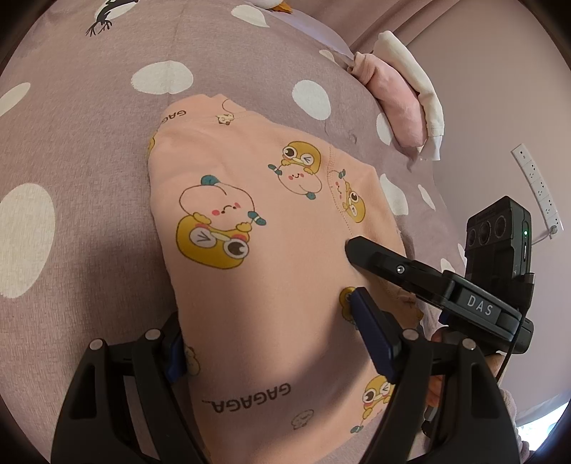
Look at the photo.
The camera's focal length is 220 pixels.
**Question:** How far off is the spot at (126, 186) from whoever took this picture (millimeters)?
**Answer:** About 99 mm

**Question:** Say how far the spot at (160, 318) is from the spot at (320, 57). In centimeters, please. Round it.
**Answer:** About 41 cm

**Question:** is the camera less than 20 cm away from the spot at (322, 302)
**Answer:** Yes

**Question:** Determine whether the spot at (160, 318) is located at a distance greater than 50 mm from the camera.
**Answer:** Yes

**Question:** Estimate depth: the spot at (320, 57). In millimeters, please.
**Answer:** About 280 mm

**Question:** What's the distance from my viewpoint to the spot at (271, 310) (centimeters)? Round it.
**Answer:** About 9 cm

